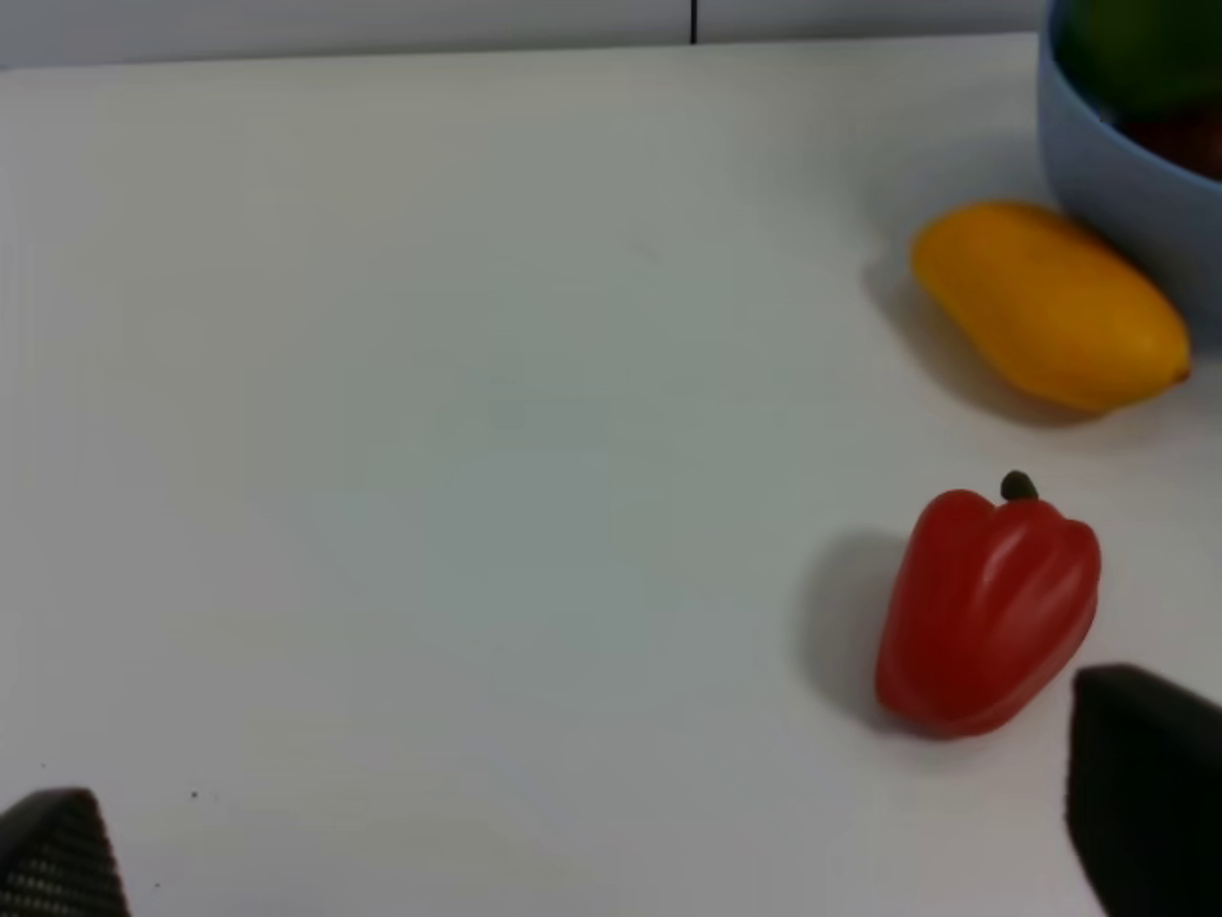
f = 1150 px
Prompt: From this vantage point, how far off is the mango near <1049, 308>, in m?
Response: 0.397 metres

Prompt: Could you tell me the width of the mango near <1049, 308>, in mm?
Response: 58 millimetres

